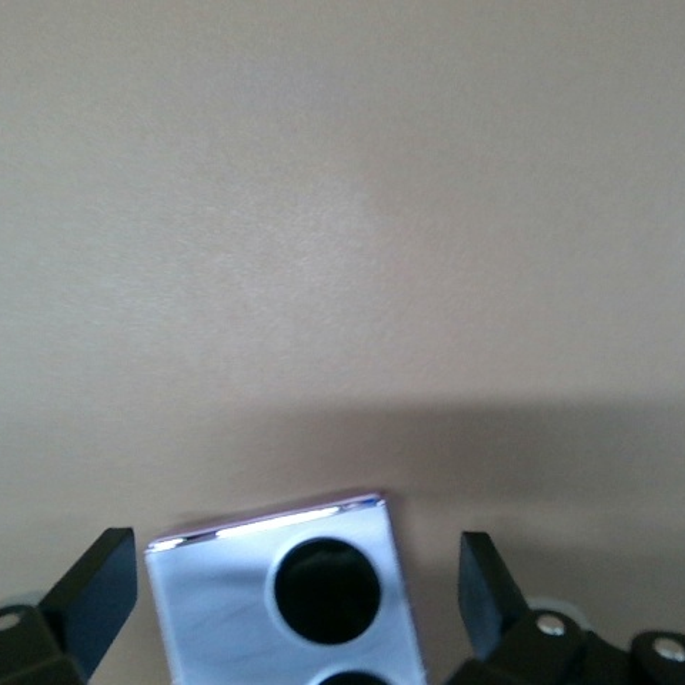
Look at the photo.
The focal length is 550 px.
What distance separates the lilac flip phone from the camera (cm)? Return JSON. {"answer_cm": 16.4}
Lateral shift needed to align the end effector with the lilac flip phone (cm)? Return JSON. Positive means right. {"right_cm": -0.5}
